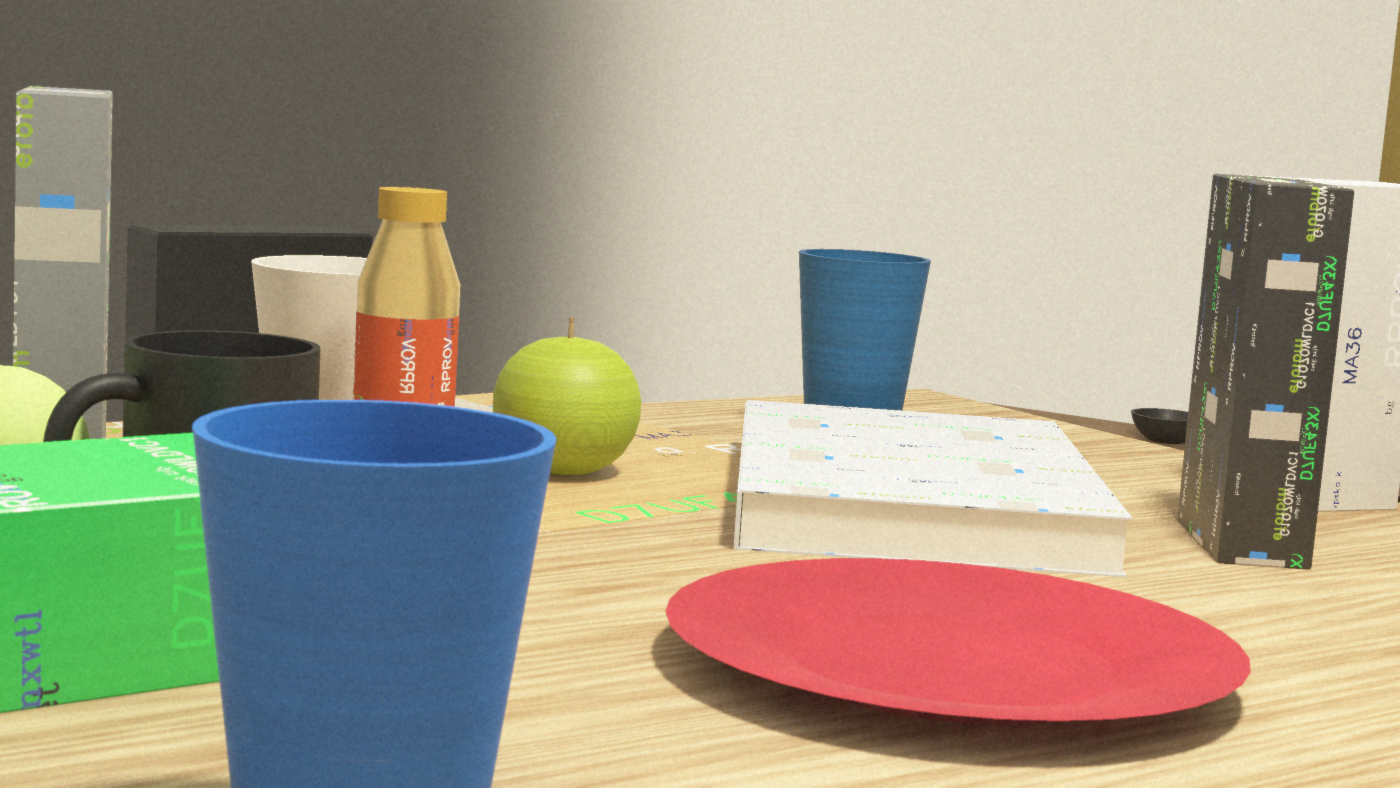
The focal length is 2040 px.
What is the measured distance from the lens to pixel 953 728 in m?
0.635

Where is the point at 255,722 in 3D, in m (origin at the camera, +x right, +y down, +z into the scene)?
(-0.106, 0.078, 0.486)

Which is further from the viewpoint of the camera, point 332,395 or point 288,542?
point 332,395

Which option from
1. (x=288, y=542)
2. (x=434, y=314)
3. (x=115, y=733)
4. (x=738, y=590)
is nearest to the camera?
(x=288, y=542)

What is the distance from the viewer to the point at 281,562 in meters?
0.470

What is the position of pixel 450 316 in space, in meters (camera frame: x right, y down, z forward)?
(-0.111, -0.034, 0.906)

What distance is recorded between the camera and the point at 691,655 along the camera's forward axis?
27.39 inches

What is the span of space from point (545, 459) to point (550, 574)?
0.305 metres

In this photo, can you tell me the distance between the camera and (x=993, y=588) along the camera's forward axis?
77.0 centimetres

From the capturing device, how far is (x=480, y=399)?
1.186 meters

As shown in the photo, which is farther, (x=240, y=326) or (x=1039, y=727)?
(x=240, y=326)

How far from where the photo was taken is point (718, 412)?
119.7cm

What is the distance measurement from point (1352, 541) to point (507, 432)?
21.78 inches

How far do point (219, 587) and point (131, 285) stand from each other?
7.256ft

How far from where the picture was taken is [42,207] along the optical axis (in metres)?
0.848

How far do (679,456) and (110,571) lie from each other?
0.476 meters

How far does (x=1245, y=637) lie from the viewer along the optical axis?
0.767 m
